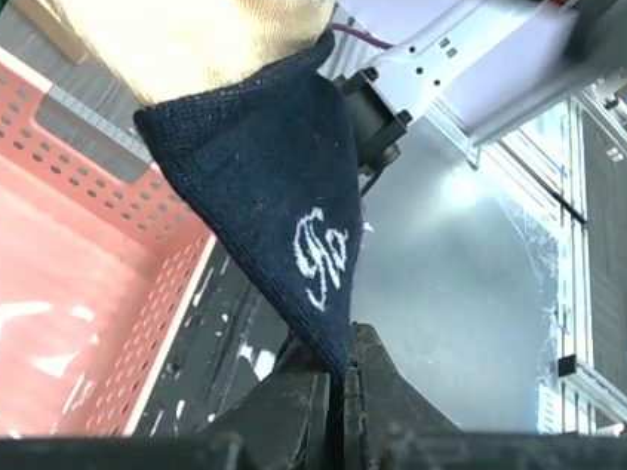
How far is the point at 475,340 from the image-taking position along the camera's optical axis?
29.40 inches

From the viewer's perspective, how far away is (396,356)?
2.126ft

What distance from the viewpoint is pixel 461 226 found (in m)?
0.831

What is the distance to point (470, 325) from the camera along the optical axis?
0.754 m

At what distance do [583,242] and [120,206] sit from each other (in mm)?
832

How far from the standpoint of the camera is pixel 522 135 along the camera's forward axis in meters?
1.068

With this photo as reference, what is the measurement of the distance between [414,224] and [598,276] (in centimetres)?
273.6

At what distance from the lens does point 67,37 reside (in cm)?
54.4

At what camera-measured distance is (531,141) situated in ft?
3.558

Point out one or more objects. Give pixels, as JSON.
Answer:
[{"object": "navy sock", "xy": [288, 206]}]

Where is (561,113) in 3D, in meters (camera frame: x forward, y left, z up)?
(1.221, -0.481, 0.235)

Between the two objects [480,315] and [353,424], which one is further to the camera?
[480,315]

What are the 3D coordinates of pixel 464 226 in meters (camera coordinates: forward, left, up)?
(0.834, -0.200, 0.011)

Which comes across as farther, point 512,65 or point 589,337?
point 589,337

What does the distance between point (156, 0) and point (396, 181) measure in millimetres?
696

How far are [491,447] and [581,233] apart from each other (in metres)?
1.129

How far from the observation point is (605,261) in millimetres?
3306

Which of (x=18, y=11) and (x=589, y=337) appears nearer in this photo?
(x=18, y=11)
